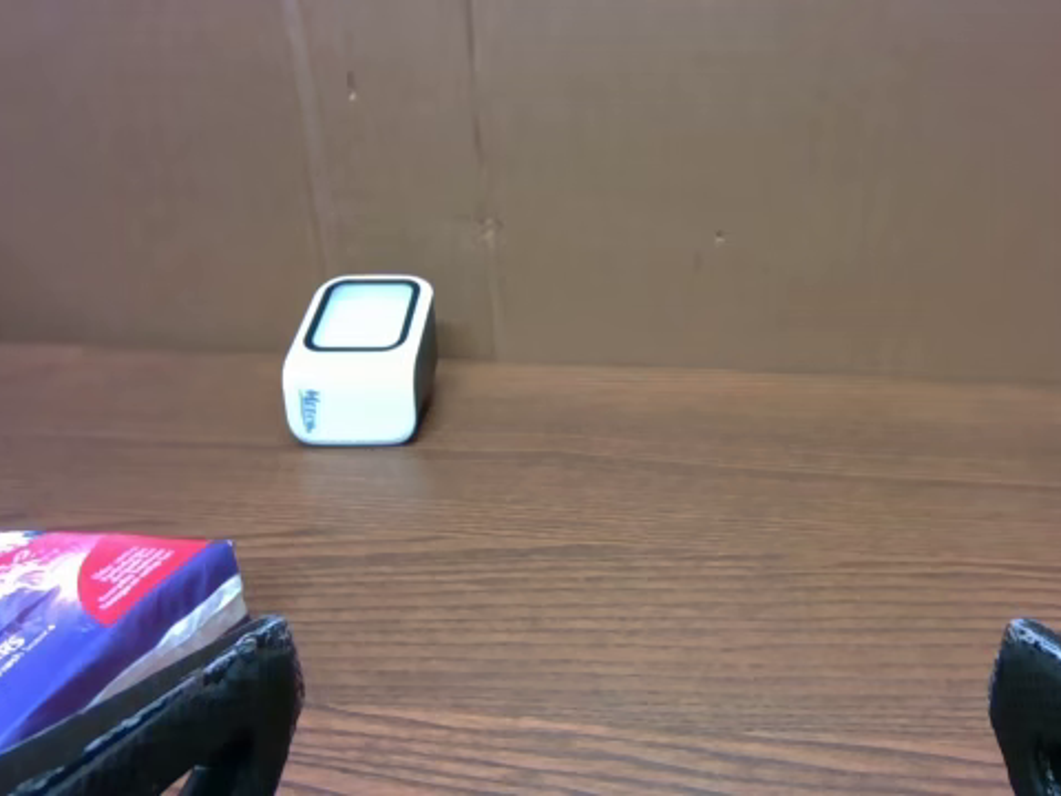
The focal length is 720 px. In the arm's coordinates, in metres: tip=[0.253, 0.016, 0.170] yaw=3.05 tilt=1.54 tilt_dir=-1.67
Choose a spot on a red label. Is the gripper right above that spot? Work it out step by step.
Red label: at (129, 562)
Going straight down, the gripper lands: below the picture
Offset right in the picture ≈ -0.215 m
Offset up in the picture ≈ 0.167 m
Picture right, in the arm's axes = (cos(yaw), sin(yaw)) = (cos(3.05), sin(3.05)) = (-0.996, 0.091)
Picture up, in the arm's axes = (-sin(yaw), cos(yaw)) = (-0.091, -0.996)
Move = offset right * picture right + offset up * picture up = -0.215 * (-0.996, 0.091) + 0.167 * (-0.091, -0.996) = (0.199, -0.186) m
Goal = tip + move = (0.253, 0.016) + (0.199, -0.186) = (0.452, -0.170) m
Length of the move = sqrt(0.199^2 + (-0.186)^2) = 0.272 m
Lined up (within 0.02 m)? 0.272 >= 0.02, so no
